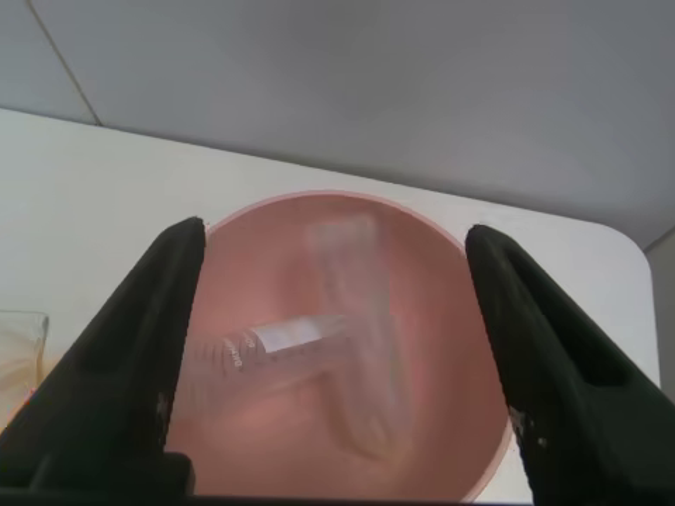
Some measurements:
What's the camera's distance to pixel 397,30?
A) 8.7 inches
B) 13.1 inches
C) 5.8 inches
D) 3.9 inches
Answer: A
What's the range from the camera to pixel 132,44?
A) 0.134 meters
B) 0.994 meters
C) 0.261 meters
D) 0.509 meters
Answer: C
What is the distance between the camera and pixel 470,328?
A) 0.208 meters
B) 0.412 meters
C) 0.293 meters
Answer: A
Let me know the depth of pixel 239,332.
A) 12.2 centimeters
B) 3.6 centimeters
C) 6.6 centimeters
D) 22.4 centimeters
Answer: D
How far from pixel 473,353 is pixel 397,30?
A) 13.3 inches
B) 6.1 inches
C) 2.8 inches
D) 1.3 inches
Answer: B
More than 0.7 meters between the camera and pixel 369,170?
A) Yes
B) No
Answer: B
